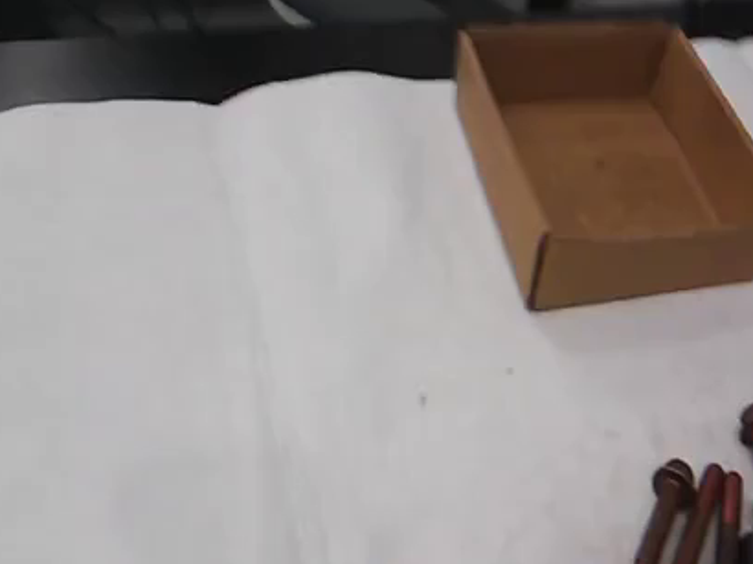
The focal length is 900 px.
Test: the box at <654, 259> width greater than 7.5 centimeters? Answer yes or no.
yes
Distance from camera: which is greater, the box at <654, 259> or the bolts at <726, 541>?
the box
